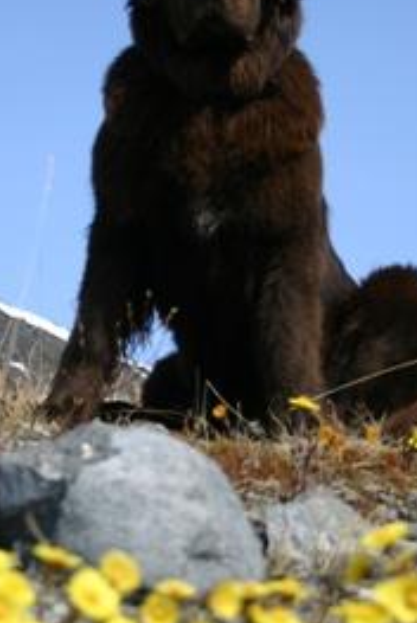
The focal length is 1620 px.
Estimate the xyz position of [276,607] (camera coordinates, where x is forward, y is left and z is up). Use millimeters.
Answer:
(2858, -120, -526)

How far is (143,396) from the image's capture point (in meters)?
7.18

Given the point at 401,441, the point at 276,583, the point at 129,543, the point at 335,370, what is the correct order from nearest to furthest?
1. the point at 276,583
2. the point at 129,543
3. the point at 401,441
4. the point at 335,370

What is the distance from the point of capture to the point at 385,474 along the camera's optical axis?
17.1 ft

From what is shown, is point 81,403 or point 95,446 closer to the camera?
point 95,446

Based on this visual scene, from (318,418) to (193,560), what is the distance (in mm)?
2175

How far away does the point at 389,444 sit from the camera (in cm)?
595

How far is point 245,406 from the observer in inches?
261

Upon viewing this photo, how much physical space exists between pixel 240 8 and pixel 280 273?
99cm

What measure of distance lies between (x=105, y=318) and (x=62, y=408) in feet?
1.25

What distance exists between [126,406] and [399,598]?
432 centimetres

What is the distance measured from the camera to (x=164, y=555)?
3.41 metres

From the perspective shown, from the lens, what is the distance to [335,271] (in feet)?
23.4

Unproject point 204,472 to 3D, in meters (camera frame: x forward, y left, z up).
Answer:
(3.65, 0.01, -0.36)

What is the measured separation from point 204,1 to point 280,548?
2752 mm

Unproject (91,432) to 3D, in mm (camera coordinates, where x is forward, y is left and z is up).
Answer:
(3747, 272, -280)

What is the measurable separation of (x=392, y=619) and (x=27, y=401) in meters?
4.02

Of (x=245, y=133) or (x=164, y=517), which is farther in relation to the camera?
(x=245, y=133)

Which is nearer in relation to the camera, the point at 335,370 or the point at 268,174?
the point at 268,174

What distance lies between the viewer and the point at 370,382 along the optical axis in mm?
7135

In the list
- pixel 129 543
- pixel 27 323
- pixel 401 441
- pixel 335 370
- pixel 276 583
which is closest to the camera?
pixel 276 583

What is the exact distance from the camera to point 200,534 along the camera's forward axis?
11.4 ft

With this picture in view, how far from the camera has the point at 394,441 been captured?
602 centimetres
